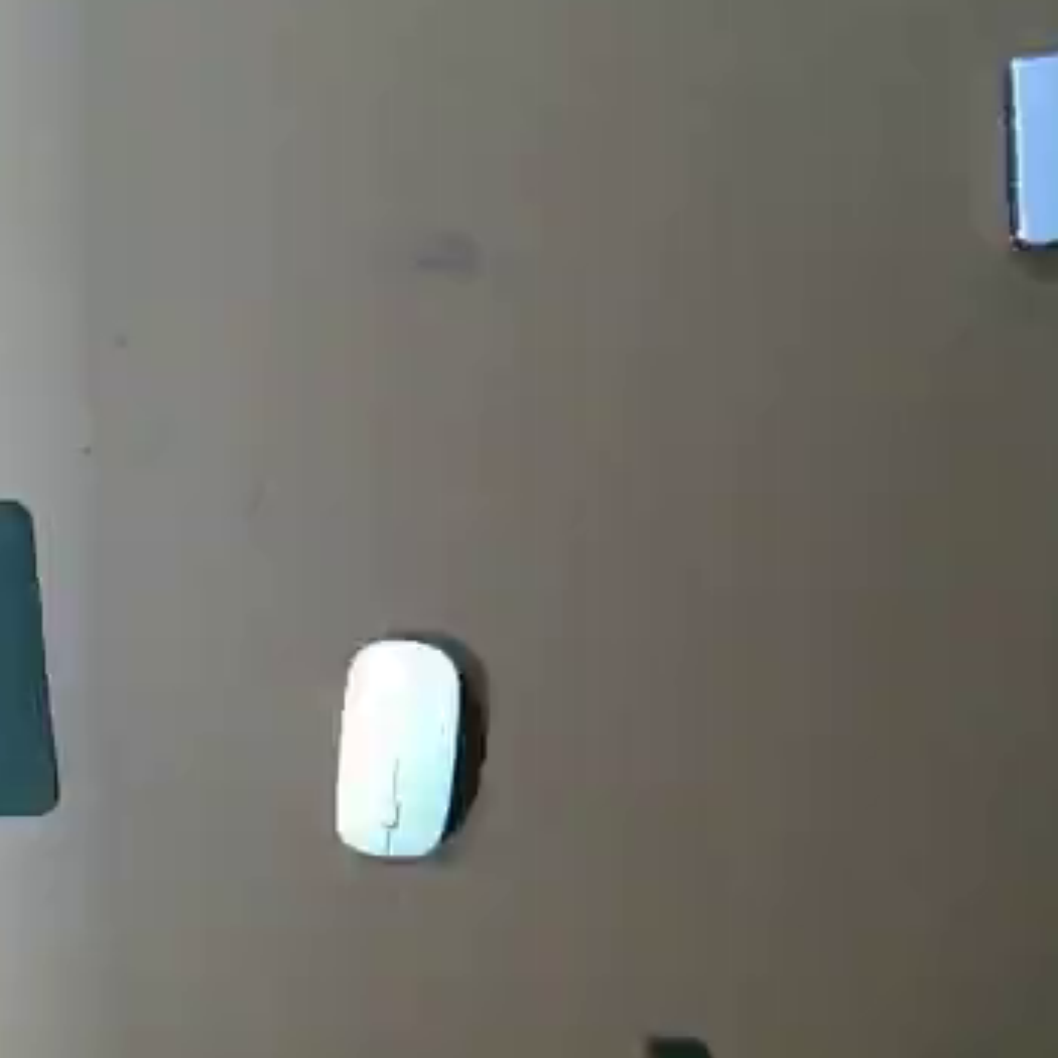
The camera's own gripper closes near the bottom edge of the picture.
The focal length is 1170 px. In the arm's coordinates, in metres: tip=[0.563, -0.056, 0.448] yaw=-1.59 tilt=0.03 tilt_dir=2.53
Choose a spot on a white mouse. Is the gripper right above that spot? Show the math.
White mouse: at (406, 684)
Where the gripper would land: (372, 630)
Offset right in the image ≈ 0.016 m
Offset up in the image ≈ -0.025 m
Image right, in the arm's axes = (cos(yaw), sin(yaw)) = (cos(-1.59), sin(-1.59)) = (-0.019, -1.000)
Image up, in the arm's axes = (-sin(yaw), cos(yaw)) = (1.000, -0.019)
Move = offset right * image right + offset up * image up = 0.016 * (-0.019, -1.000) + (-0.025) * (1.000, -0.019) = (-0.025, -0.016) m
New position = tip + move = (0.563, -0.056) + (-0.025, -0.016) = (0.538, -0.072) m
Distance to move = sqrt((-0.025)^2 + (-0.016)^2) = 0.030 m
Lined up (within 0.02 m)? 0.030 >= 0.02, so no
